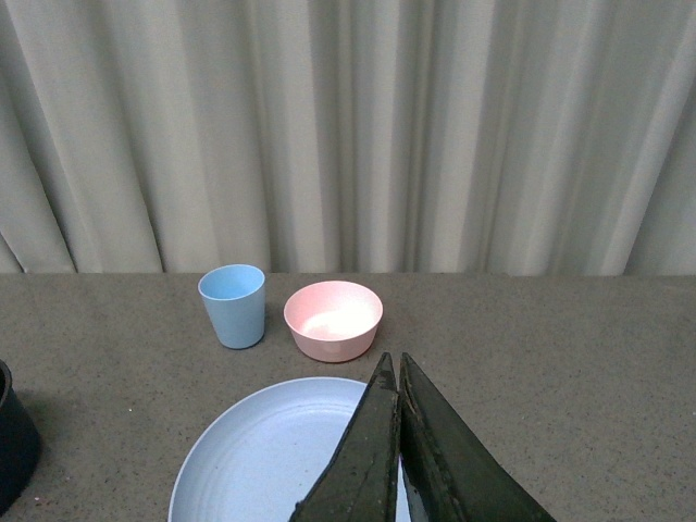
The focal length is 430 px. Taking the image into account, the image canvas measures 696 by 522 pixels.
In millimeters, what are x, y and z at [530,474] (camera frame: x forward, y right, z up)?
(383, 162, -186)

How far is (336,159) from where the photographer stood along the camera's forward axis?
0.636m

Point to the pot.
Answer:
[13,446]

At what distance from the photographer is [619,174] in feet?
2.026

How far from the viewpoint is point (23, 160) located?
0.608 meters

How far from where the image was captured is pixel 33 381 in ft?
1.619

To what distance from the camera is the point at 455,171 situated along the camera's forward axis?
0.619 meters

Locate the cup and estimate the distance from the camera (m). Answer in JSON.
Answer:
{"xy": [234, 306], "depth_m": 0.487}

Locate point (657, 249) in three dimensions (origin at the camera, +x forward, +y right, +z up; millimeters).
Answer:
(680, 489, 27)

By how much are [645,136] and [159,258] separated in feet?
2.422

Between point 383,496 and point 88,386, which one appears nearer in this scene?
point 383,496

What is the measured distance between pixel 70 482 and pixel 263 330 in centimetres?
24.5

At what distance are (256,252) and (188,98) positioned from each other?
0.811 ft

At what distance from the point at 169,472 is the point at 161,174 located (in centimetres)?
41.2

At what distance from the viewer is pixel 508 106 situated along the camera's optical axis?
1.981ft

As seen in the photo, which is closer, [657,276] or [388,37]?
[388,37]

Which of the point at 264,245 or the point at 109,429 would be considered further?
the point at 264,245

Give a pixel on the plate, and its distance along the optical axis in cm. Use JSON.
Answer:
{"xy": [262, 458], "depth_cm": 38.9}

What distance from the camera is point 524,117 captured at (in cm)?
60.4

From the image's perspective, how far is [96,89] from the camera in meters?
0.553
